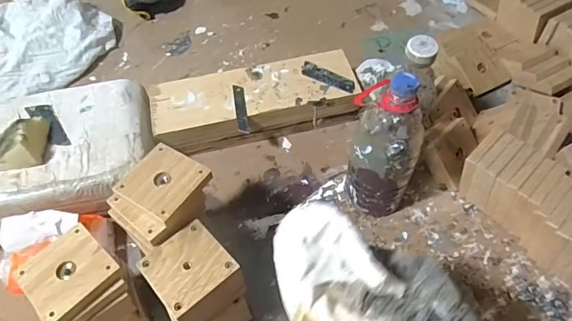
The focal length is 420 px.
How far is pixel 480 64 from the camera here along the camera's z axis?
790 mm

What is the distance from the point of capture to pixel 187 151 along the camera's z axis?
2.268 ft

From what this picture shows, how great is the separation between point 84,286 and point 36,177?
22.2 centimetres

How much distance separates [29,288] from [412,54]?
0.52 m

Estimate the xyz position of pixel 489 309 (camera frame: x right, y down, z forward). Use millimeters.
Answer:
(263, 193, 550)

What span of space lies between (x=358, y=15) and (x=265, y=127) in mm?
386

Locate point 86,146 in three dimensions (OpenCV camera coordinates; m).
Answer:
(-0.286, -0.020, 0.609)

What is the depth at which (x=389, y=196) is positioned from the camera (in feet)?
1.96

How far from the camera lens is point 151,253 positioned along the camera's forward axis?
18.52 inches

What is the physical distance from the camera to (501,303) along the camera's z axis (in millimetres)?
554

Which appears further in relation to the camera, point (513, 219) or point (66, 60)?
point (66, 60)

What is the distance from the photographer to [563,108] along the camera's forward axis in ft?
2.50

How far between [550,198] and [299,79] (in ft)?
1.33

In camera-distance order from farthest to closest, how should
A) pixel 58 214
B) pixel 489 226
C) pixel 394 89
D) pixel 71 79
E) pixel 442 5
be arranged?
pixel 442 5, pixel 71 79, pixel 489 226, pixel 58 214, pixel 394 89

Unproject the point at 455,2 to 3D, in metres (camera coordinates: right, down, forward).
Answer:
(0.376, -0.351, 0.943)

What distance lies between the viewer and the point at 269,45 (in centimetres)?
87.3

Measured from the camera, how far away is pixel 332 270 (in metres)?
0.32

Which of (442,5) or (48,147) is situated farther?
(442,5)

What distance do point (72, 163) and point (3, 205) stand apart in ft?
0.33

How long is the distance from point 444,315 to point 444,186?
0.40 metres

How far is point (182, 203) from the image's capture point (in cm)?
47.7

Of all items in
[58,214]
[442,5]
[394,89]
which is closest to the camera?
[394,89]

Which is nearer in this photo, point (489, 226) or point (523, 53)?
point (489, 226)
